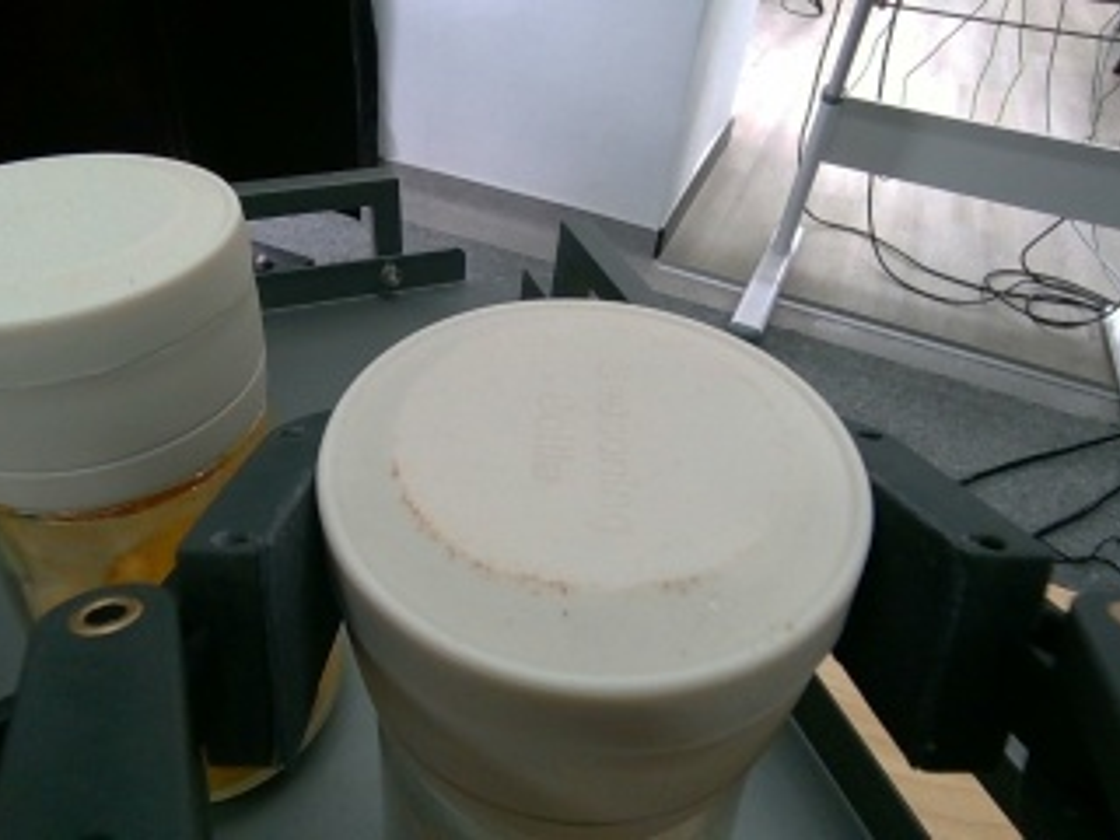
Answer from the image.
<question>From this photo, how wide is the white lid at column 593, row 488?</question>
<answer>0.054 meters</answer>
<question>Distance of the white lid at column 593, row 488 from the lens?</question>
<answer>0.075 meters</answer>
